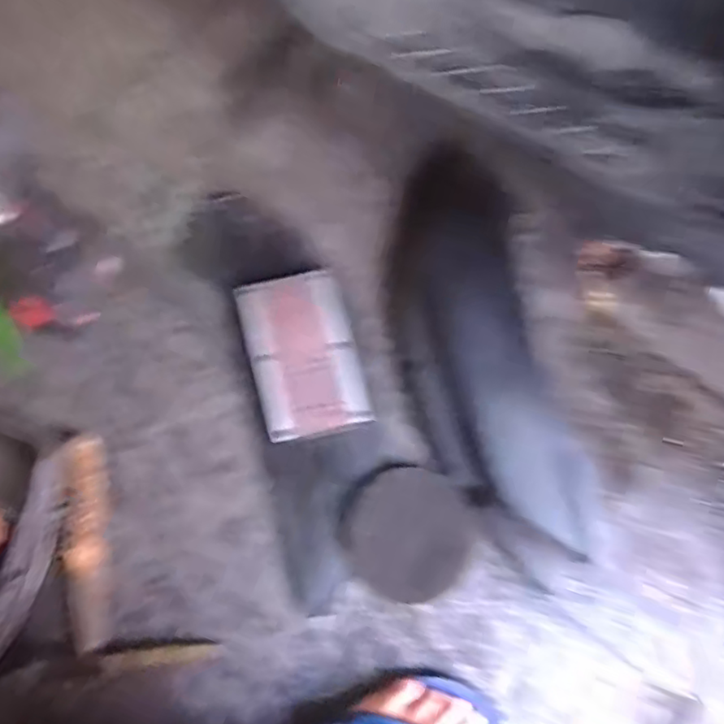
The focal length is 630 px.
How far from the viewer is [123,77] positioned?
78.0 centimetres

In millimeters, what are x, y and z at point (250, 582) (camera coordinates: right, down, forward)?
(-108, 213, 592)

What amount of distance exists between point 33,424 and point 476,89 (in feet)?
1.644

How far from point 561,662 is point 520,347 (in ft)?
0.997

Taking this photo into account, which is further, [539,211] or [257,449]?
[539,211]

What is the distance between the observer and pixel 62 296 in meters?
0.598

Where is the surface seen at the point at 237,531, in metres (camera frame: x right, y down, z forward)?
(-0.123, 0.167, 0.606)

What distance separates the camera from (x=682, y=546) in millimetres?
638

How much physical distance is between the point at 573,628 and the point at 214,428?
402 millimetres

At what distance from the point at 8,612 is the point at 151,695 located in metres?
0.146

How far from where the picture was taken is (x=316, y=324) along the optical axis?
0.644m

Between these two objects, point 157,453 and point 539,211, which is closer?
point 157,453

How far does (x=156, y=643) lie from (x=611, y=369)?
20.92 inches

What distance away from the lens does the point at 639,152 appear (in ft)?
1.400

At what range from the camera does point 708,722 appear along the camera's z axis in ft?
1.965

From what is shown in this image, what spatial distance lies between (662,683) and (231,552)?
434 millimetres

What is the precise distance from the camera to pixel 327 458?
0.627m

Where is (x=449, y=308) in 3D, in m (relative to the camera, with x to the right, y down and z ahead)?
(0.087, -0.053, 0.637)

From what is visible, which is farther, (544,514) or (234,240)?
(234,240)

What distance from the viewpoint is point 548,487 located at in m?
0.587

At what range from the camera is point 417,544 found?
1.995 ft
